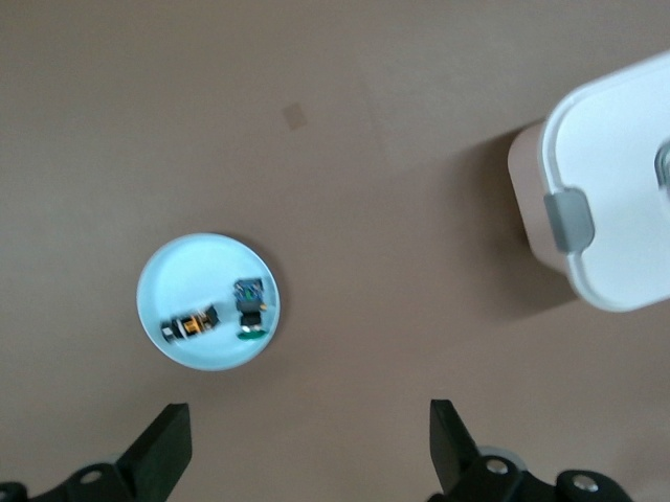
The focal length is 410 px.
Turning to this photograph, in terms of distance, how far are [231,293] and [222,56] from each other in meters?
0.30

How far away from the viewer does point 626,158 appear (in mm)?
391

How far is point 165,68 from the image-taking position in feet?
1.65

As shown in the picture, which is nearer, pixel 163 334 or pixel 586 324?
pixel 163 334

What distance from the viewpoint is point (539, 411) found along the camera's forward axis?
0.60m

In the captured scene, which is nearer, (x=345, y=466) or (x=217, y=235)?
(x=217, y=235)

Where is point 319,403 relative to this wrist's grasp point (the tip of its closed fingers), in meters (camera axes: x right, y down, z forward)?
(-0.016, 0.150, 0.418)

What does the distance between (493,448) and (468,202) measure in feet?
1.20

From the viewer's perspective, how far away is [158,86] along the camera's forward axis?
19.86 inches

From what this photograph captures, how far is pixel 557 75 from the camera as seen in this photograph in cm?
52.5

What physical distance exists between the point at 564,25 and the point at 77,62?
0.61 meters

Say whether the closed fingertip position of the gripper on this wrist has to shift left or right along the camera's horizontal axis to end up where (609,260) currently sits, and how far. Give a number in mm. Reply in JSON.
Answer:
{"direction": "right", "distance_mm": 285}

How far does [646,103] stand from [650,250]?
14.4 centimetres

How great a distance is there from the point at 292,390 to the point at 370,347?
0.13 meters

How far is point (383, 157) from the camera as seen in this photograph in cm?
53.1

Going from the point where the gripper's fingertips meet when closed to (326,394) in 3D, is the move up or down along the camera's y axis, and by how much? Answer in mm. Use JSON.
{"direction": "down", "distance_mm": 138}

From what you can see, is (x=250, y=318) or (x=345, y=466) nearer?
(x=250, y=318)

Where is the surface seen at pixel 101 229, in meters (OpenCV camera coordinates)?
(-0.312, -0.034, 0.529)

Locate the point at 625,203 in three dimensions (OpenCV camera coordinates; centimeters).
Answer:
(28.4, -5.2, 39.8)

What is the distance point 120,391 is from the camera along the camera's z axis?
1.857 ft

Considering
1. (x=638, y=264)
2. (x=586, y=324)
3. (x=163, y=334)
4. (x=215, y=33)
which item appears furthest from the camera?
(x=586, y=324)

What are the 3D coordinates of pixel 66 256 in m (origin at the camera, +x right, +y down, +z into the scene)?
(-0.360, 0.002, 0.533)

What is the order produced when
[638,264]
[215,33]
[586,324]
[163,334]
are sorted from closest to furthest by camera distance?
[638,264] < [215,33] < [163,334] < [586,324]

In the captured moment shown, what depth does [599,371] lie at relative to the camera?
594mm

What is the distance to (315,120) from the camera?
1.706 ft

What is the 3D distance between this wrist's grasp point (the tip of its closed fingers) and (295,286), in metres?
0.39

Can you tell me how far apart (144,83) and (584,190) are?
51.8 cm
